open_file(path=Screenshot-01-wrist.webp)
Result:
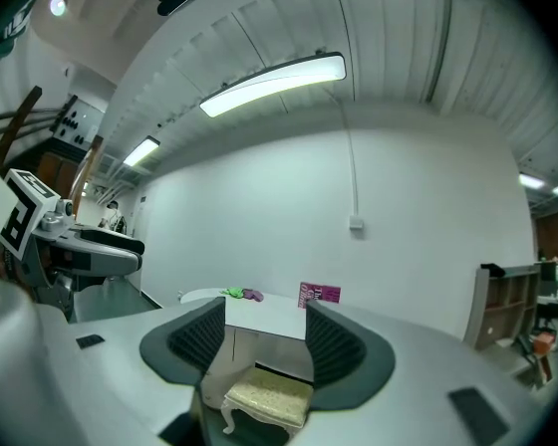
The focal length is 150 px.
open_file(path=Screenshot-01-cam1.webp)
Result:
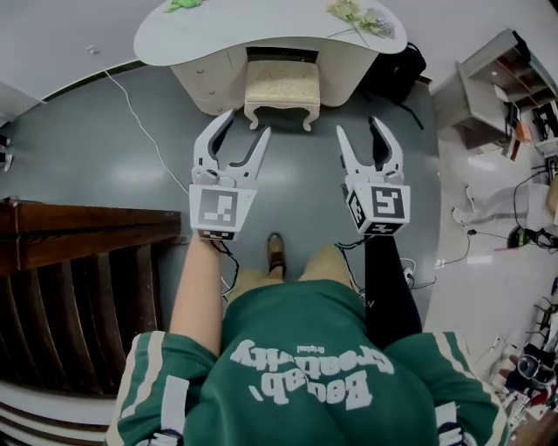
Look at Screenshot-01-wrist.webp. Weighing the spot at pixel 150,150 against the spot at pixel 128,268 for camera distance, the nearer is the spot at pixel 128,268.
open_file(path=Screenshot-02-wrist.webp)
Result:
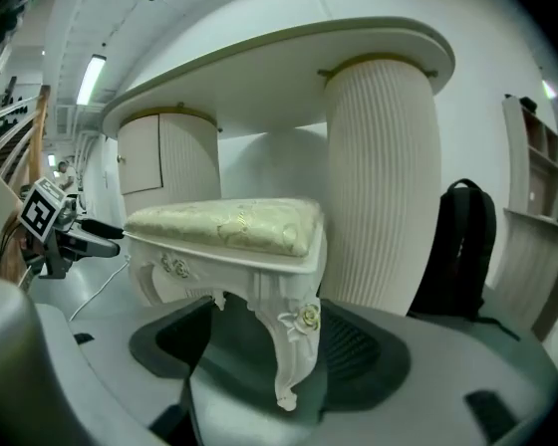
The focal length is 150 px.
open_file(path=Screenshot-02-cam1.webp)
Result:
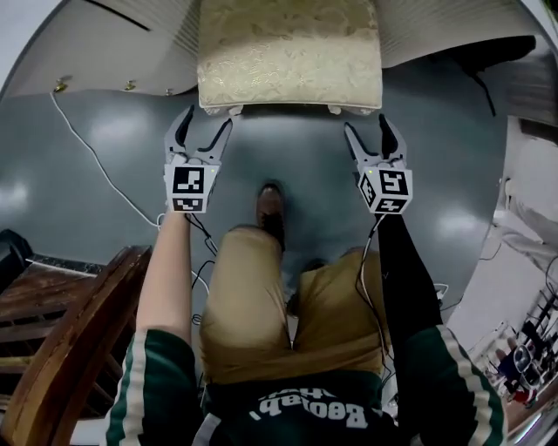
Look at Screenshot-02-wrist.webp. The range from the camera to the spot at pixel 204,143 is 0.45m.
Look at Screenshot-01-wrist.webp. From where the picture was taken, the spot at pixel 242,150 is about 1.52m away.
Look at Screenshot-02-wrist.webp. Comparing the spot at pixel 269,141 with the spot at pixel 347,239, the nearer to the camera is the spot at pixel 347,239.
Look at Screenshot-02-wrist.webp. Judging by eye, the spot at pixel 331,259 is 0.38m from the camera.
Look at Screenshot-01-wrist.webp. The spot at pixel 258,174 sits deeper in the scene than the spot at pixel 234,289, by 0.44m.
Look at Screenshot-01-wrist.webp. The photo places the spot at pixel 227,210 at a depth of 1.41m.
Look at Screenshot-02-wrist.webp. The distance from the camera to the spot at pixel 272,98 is 0.38m.
